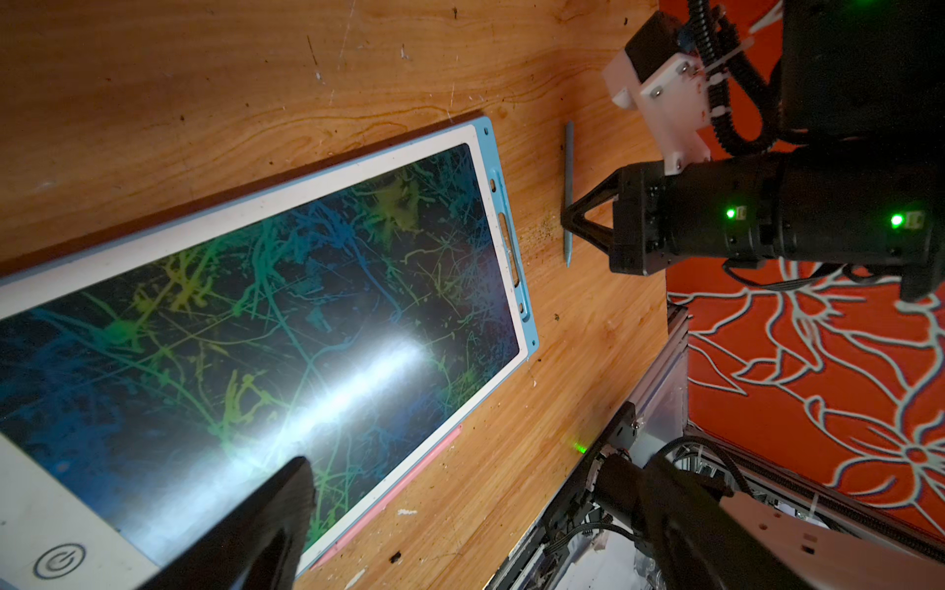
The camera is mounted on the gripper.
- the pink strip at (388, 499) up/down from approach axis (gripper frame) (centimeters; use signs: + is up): -13.6
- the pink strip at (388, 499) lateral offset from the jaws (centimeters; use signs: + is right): -6.0
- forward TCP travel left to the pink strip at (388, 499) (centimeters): 7.8
